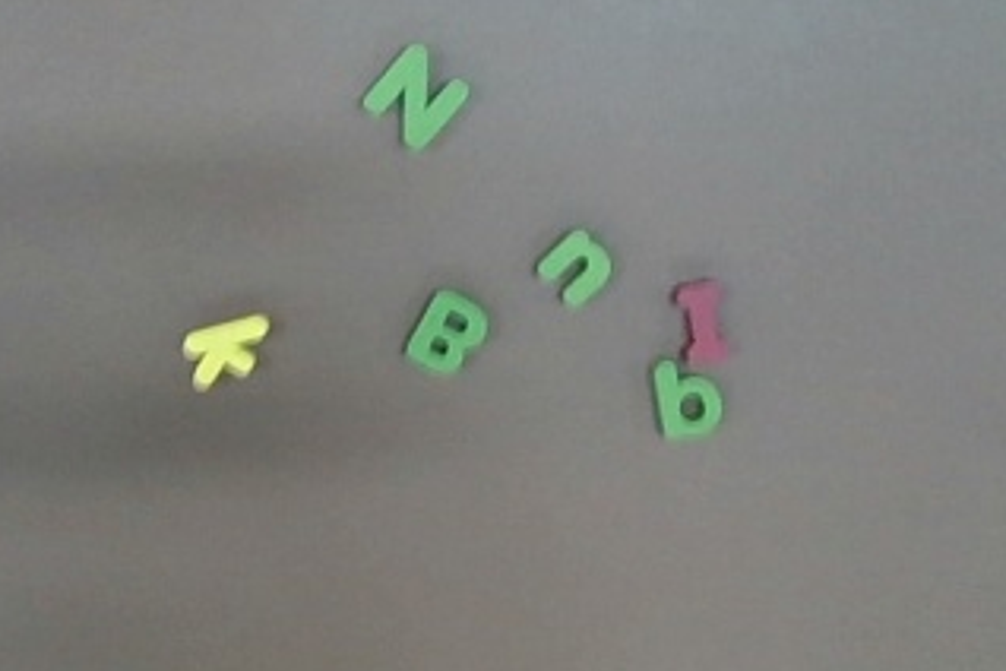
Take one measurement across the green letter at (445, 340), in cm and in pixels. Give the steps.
Actual span ≈ 3.3 cm
Endpoints: (428, 372), (468, 300)
Span in the image = √((468 − 428)² + (372 − 300)²) = 82 px
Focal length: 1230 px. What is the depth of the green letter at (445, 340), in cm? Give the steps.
Depth = focal length × actual span ÷ span in the image = 1230 × 3.3 ÷ 82 = 49.5 cm
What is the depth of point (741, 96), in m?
0.470
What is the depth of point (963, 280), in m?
0.486
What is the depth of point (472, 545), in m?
0.514
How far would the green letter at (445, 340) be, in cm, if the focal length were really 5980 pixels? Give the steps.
Depth = focal length × actual span ÷ span in the image = 5980 × 3.3 ÷ 82 = 240.7 cm
